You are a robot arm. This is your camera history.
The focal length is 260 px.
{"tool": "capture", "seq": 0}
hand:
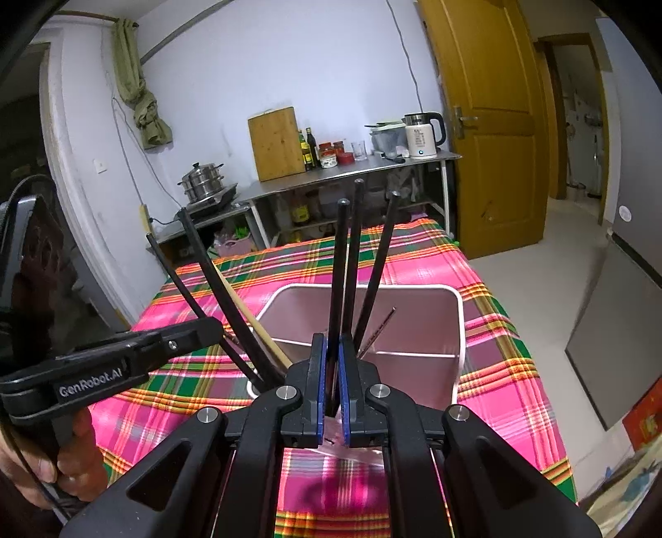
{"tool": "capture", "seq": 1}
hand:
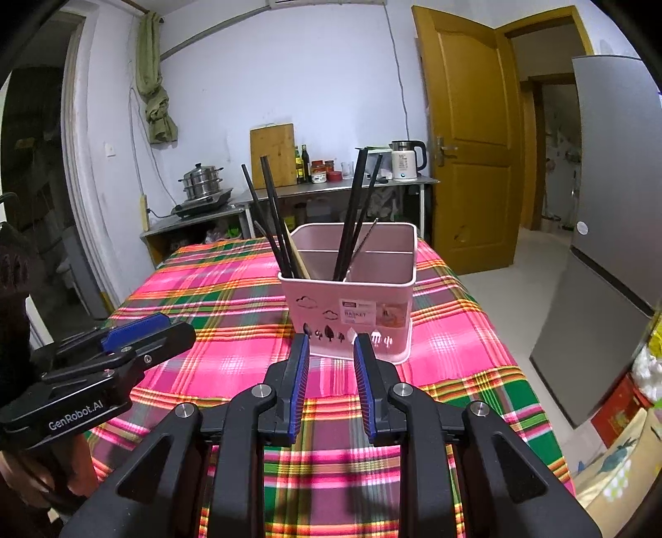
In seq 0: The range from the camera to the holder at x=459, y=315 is 14.5 centimeters.
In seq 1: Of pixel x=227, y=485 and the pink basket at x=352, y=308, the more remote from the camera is the pink basket at x=352, y=308.
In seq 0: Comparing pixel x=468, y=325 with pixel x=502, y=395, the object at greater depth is pixel x=468, y=325.
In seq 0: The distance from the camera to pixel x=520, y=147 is 108.7 centimeters.
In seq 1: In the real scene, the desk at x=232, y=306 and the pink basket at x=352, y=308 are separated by 25.7 centimeters, point to point.
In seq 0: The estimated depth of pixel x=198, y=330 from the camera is 13.8 centimeters.
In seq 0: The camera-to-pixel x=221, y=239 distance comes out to 133.7 centimeters.
